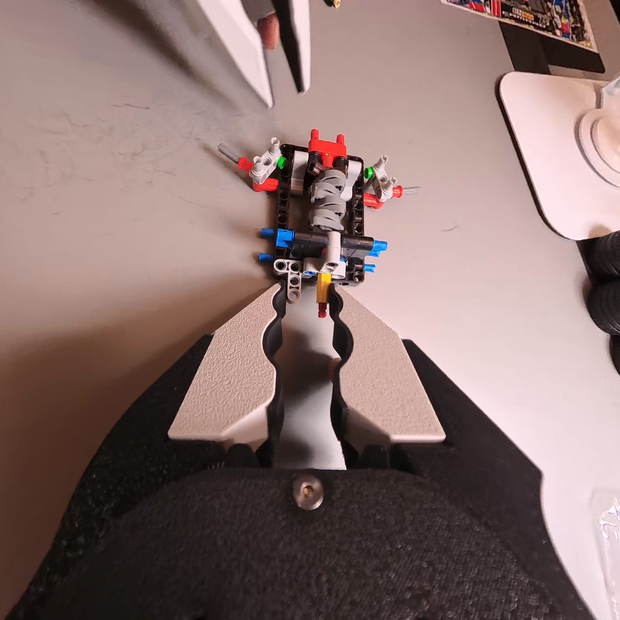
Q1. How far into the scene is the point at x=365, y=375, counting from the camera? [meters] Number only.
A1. 0.079

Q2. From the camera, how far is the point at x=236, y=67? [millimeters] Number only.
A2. 181

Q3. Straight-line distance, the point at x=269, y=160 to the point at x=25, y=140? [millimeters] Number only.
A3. 131

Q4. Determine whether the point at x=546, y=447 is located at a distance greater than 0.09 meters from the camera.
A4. yes

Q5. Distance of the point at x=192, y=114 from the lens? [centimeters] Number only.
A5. 16.6

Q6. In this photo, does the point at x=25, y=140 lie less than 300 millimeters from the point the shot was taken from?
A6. yes

